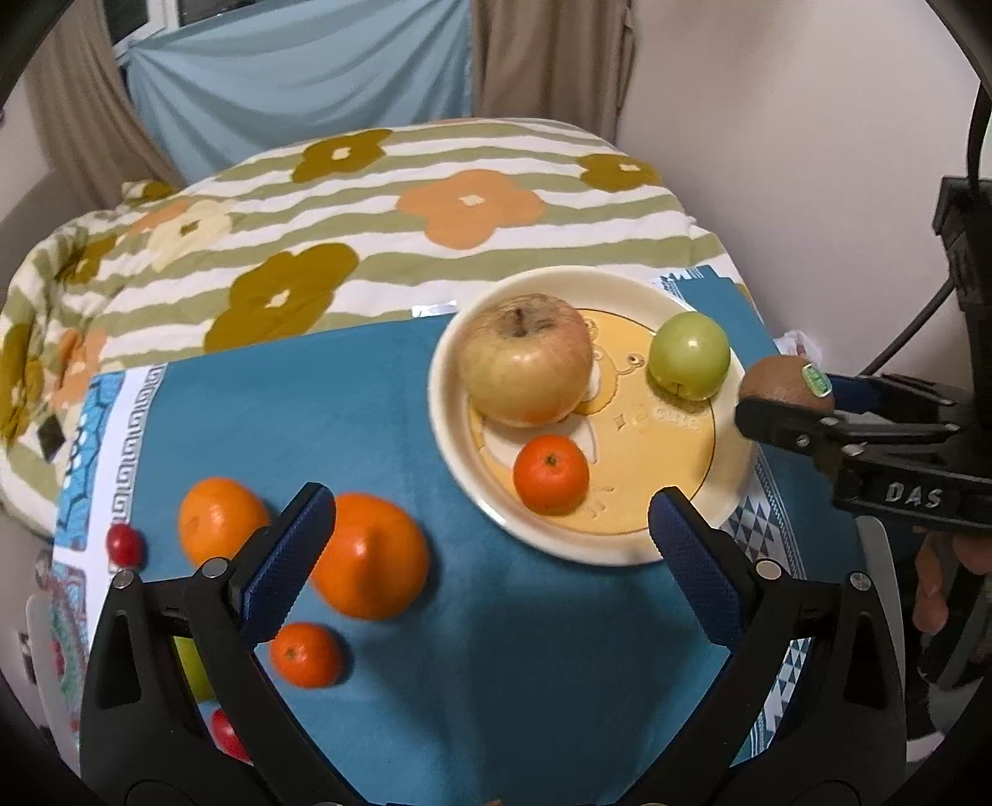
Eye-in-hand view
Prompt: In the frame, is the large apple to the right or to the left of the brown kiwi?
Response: left

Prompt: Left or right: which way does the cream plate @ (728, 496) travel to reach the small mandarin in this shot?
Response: left

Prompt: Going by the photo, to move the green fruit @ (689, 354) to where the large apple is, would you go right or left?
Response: left

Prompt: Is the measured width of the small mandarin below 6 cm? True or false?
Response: true

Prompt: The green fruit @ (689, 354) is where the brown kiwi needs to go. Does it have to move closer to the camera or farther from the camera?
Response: farther

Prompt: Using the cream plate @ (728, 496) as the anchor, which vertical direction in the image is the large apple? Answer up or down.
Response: up

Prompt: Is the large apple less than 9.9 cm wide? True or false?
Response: true

